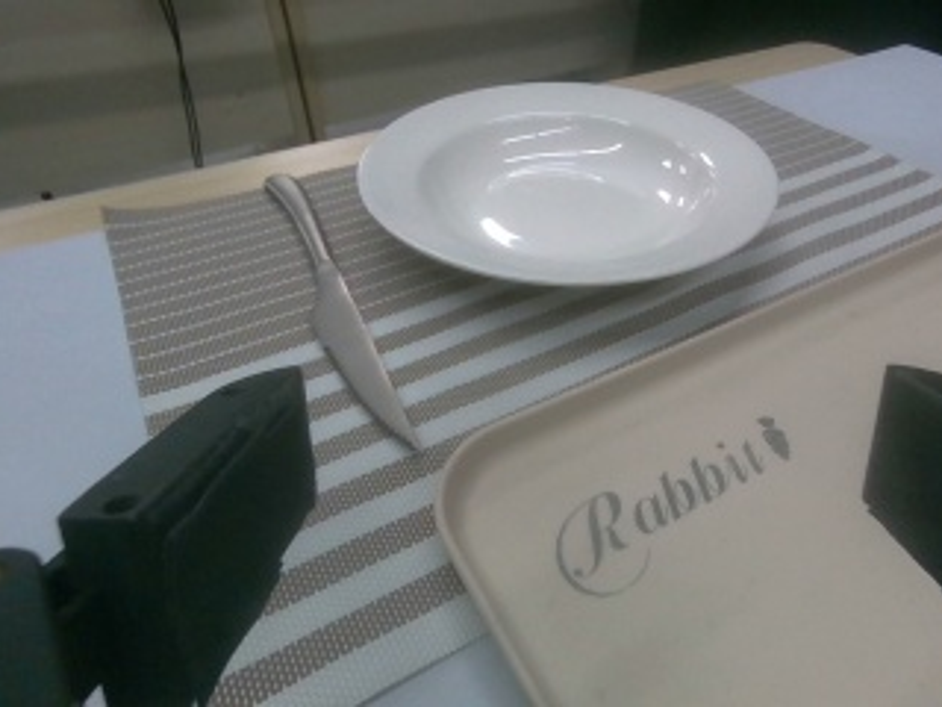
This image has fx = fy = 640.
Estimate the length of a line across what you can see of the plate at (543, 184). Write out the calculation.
True span ≈ 20.2 cm
Edges: (360, 184), (775, 184)
Span in pixels = 775 - 360 = 415 px
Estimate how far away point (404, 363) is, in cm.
26.5
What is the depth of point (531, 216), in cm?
34.1
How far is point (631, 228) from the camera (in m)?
0.33
